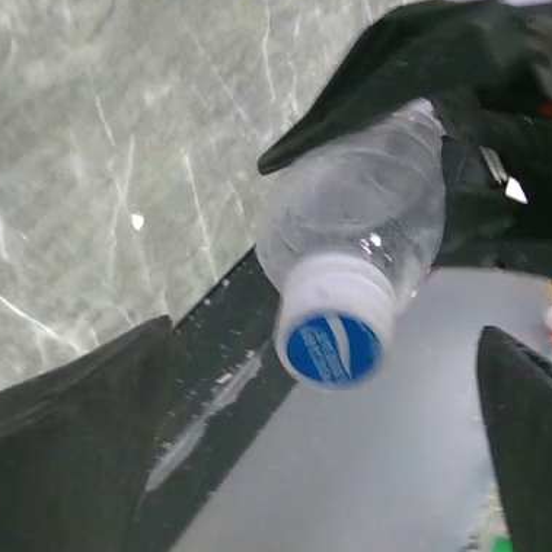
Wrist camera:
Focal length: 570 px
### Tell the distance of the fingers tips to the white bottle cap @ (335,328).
0.010 m.

